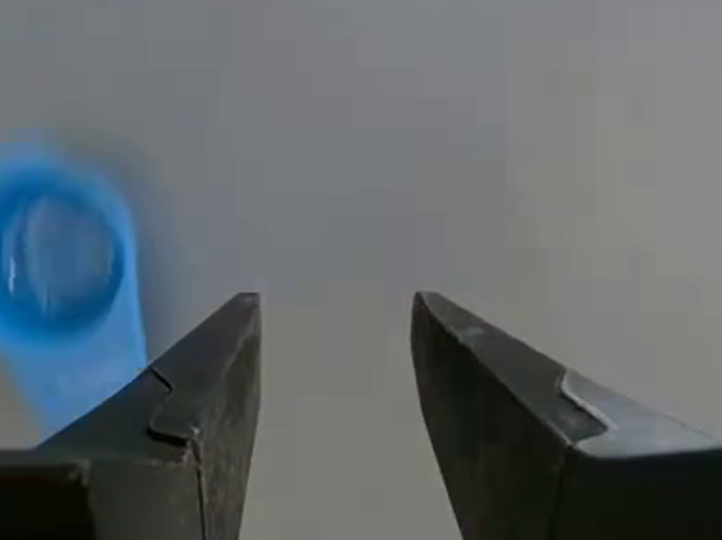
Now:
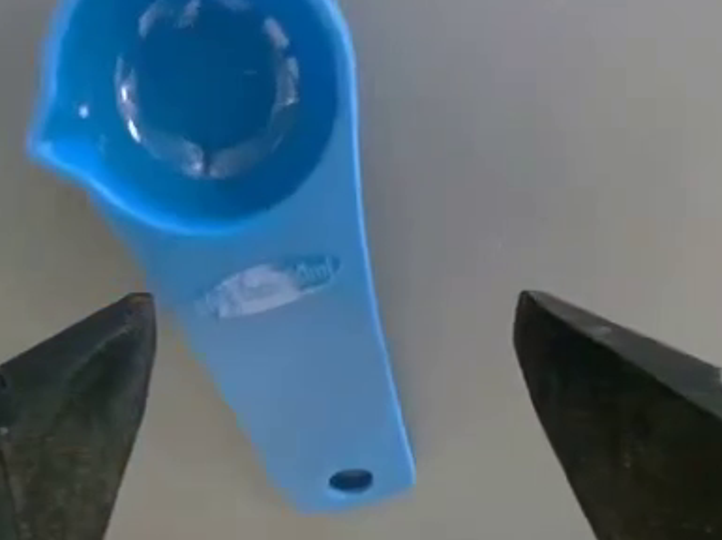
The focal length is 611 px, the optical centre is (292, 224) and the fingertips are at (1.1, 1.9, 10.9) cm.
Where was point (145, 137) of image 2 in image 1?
[16, 285]
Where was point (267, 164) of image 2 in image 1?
[83, 302]
